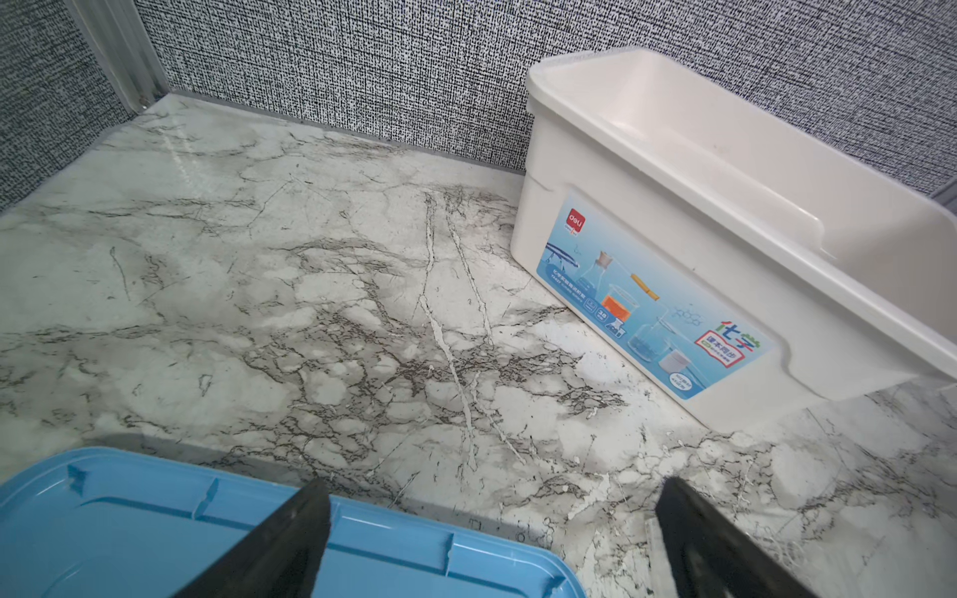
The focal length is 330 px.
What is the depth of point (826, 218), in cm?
33.1
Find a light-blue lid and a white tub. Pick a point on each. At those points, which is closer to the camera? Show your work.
Light-blue lid: pixel (129, 532), depth: about 18.4 cm
White tub: pixel (673, 217), depth: about 22.7 cm
Compare the depths: 18.4 < 22.7
Closer to the camera: light-blue lid
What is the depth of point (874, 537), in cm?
28.8
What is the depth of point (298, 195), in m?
0.36
